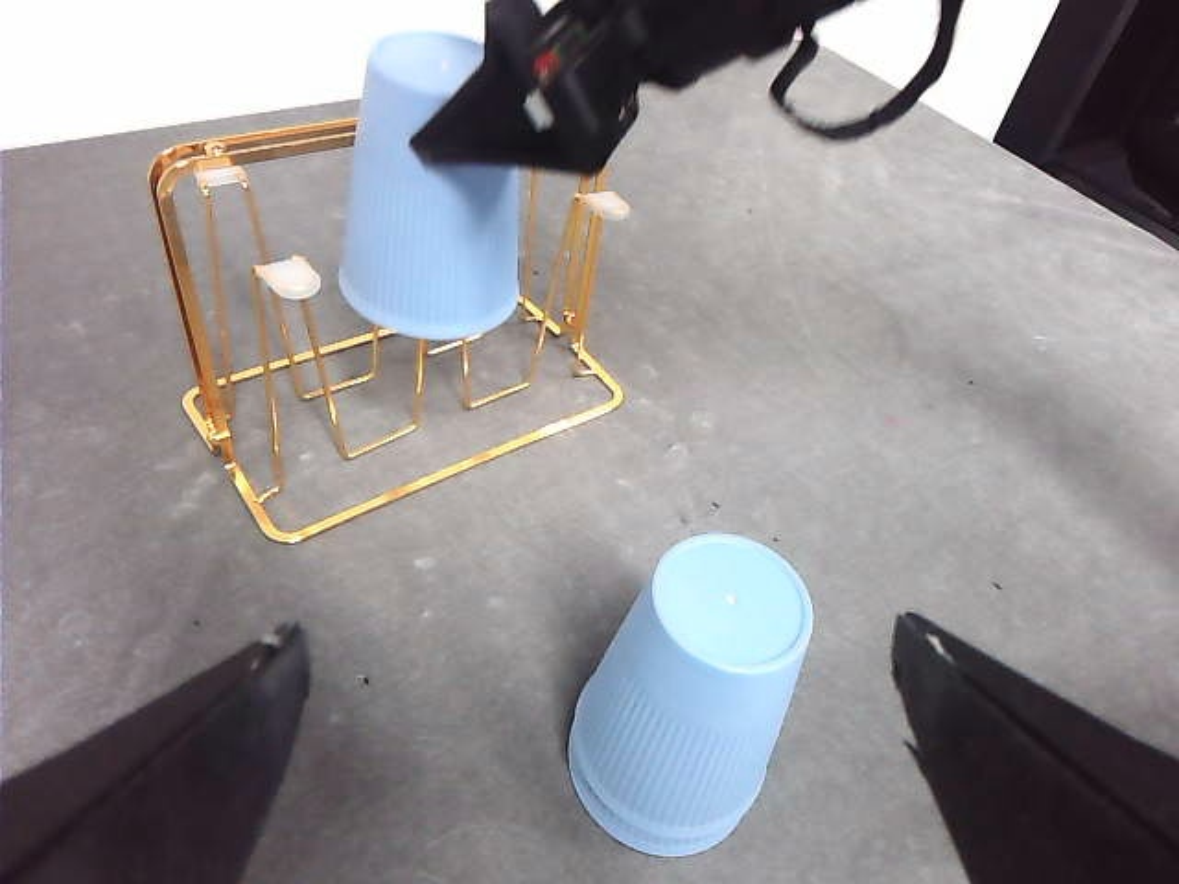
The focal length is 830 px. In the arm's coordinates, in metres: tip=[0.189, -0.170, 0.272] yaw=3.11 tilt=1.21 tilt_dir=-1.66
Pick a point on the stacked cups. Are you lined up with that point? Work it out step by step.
Stacked cups: pixel (697, 691)
Where the gripper would land if lowered straight down: below the image
Offset right in the image ≈ 0.048 m
Offset up in the image ≈ 0.082 m
Image right, in the arm's axes = (cos(yaw), sin(yaw)) = (cos(3.11), sin(3.11)) = (-1.000, 0.032)
Image up, in the arm's axes = (-sin(yaw), cos(yaw)) = (-0.032, -1.000)
Move = offset right × image right + offset up × image up = 0.048 × (-1.000, 0.032) + 0.082 × (-0.032, -1.000) = (-0.051, -0.080) m
Goal = tip + move = (0.189, -0.170) + (-0.051, -0.080) = (0.138, -0.250) m
Distance to move = √((-0.051)² + (-0.080)²) = 0.095 m
Lined up (within 0.02 m)? 0.095 ≥ 0.02, so no
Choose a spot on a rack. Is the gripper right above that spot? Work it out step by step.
Rack: pixel (350, 395)
Where the gripper would land if lowered straight down: below the image
Offset right in the image ≈ -0.123 m
Offset up in the image ≈ 0.322 m
Image right, in the arm's axes = (cos(yaw), sin(yaw)) = (cos(3.11), sin(3.11)) = (-1.000, 0.032)
Image up, in the arm's axes = (-sin(yaw), cos(yaw)) = (-0.032, -1.000)
Move = offset right × image right + offset up × image up = -0.123 × (-1.000, 0.032) + 0.322 × (-0.032, -1.000) = (0.113, -0.326) m
Goal = tip + move = (0.189, -0.170) + (0.113, -0.326) = (0.302, -0.496) m
Distance to move = √(0.113² + (-0.326)²) = 0.345 m
Lined up (within 0.02 m)? 0.345 ≥ 0.02, so no
